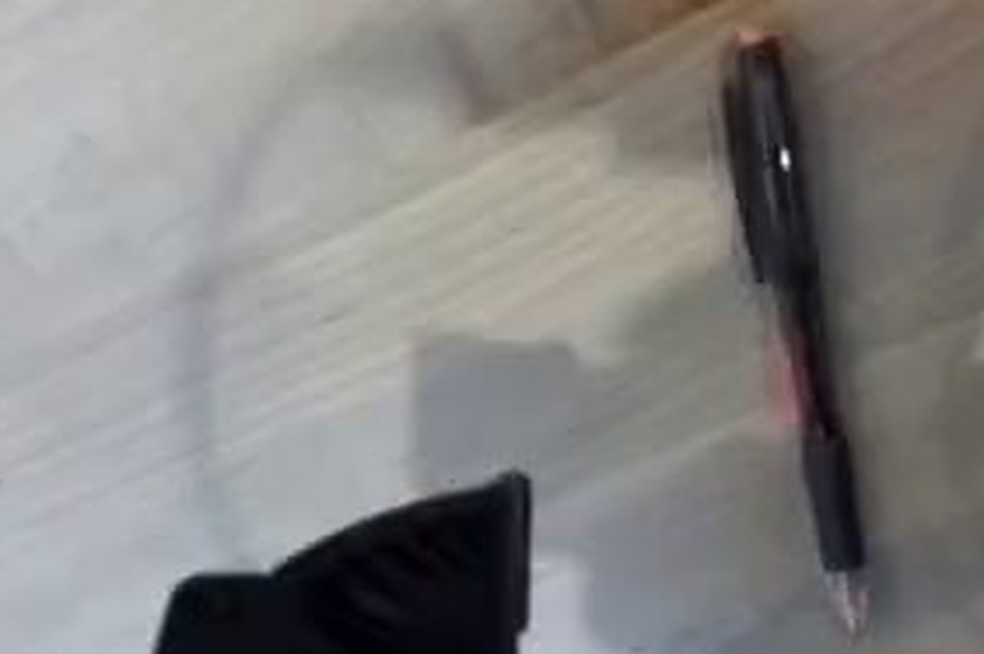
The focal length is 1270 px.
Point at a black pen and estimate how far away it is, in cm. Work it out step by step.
Position in the image: (754, 103)
Endpoints: (742, 37), (854, 631)
Apparent size = √((854 - 742)² + (631 - 37)²) = 604 px
Actual size ≈ 14.7 cm
Depth = focal length · actual size / apparent size = 1270 · 14.7 / 604 = 30.9 cm
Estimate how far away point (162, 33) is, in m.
0.31
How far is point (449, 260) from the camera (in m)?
0.32
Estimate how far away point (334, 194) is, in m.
0.32
